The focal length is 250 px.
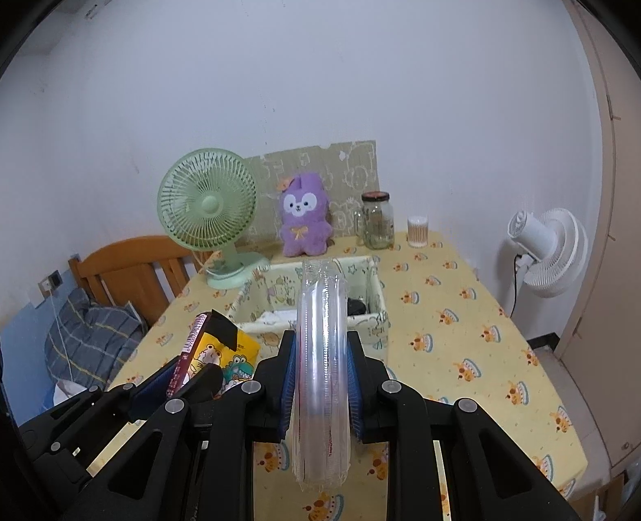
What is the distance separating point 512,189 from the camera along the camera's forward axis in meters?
0.637

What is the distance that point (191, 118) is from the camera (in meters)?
0.609

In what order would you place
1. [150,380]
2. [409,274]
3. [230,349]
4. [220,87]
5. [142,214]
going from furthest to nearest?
[142,214]
[220,87]
[409,274]
[230,349]
[150,380]

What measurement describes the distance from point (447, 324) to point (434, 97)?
61.6 cm

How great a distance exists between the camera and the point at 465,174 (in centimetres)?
64.2

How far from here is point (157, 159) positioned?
66.4 cm

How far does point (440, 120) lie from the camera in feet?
1.912

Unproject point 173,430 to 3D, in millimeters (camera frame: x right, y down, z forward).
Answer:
(-41, 46, 49)

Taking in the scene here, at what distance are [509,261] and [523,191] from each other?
0.266 metres

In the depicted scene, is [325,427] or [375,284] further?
[375,284]

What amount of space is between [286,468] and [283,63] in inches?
33.26

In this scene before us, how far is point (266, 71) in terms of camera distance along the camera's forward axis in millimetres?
551

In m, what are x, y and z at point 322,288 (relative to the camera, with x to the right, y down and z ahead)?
(0.001, 0.013, 0.111)

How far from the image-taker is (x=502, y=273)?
77.0 cm

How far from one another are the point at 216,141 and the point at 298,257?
0.433m

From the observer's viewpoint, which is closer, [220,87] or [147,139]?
[220,87]

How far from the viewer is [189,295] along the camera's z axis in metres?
0.565

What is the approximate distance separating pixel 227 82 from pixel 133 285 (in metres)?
0.874

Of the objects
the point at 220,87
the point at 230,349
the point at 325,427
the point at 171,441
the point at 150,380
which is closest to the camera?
the point at 171,441

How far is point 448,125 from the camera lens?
1.921 ft

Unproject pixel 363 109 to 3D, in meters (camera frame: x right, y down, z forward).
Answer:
(0.117, -0.415, 0.594)

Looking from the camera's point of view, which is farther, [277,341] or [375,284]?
[375,284]

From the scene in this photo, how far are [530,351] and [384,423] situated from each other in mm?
363
